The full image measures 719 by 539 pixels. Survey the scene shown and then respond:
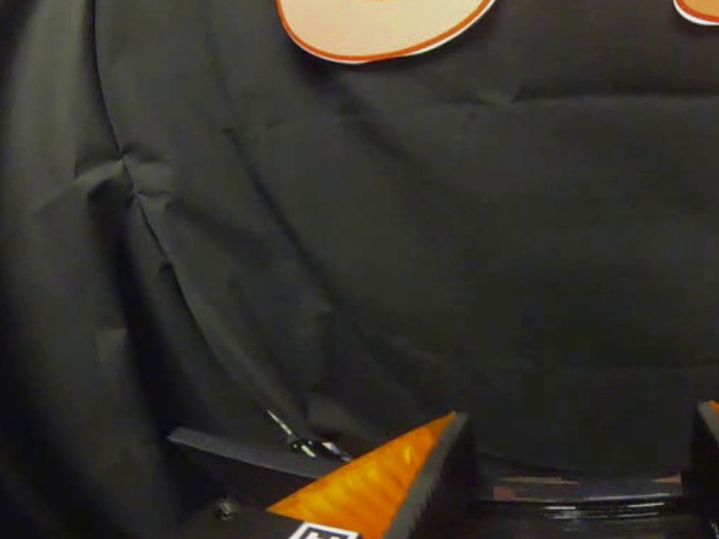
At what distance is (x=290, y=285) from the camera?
69.3 centimetres

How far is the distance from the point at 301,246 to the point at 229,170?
0.505ft

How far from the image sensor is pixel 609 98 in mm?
324

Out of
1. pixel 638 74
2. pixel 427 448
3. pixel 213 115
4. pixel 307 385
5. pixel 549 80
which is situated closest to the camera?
pixel 427 448

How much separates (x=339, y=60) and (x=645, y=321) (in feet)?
1.519

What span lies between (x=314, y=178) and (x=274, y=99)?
0.118m

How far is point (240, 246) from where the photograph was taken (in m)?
0.660

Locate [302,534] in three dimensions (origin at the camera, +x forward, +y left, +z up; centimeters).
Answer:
(8.4, 2.0, -6.2)

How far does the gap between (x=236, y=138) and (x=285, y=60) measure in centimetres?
14.3

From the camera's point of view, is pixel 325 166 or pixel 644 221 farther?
pixel 325 166

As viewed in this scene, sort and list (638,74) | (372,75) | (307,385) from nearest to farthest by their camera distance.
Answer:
(638,74) → (372,75) → (307,385)

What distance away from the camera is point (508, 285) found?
49.7 cm

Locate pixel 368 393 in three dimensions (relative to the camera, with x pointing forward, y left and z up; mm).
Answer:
(775, -1, -236)

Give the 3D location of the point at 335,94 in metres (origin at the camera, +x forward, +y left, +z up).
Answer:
(0.472, 0.041, 0.207)

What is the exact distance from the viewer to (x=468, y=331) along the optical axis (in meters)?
0.570

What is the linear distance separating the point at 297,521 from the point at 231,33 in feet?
1.909

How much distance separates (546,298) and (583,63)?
0.290 m

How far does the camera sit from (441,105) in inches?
16.27

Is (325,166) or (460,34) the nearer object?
(460,34)

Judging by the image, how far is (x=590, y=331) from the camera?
477mm

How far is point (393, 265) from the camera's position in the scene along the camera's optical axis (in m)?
0.569

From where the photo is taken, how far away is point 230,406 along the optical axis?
0.746 m

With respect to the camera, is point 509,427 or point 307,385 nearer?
point 509,427
